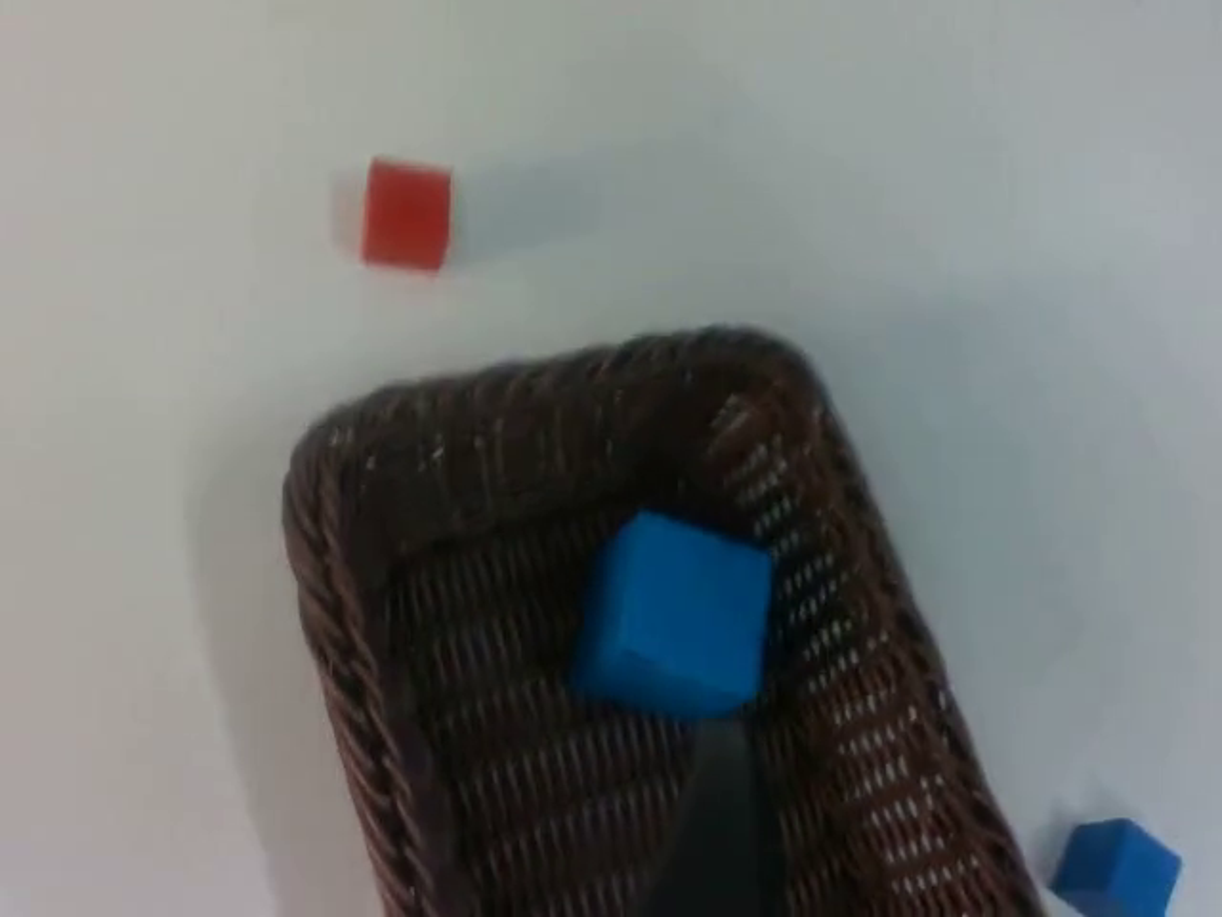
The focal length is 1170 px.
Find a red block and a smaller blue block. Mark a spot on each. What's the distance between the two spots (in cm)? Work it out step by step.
Red block: pixel (405, 213), depth ≈ 42.3 cm
Smaller blue block: pixel (1112, 870), depth ≈ 42.7 cm
Offset across the image ≈ 34.8 cm
Depth offset = 42.7 - 42.3 = 0.4 cm
Total distance = √(offset across the image² + depth offset²) = √(34.8² + 0.4²) = 34.8 cm
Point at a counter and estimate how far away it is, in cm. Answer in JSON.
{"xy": [917, 209], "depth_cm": 53.9}
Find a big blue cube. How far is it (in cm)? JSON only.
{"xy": [673, 614], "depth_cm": 36.4}
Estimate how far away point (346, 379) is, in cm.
42.8
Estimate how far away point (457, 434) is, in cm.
36.7
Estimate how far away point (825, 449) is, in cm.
40.2
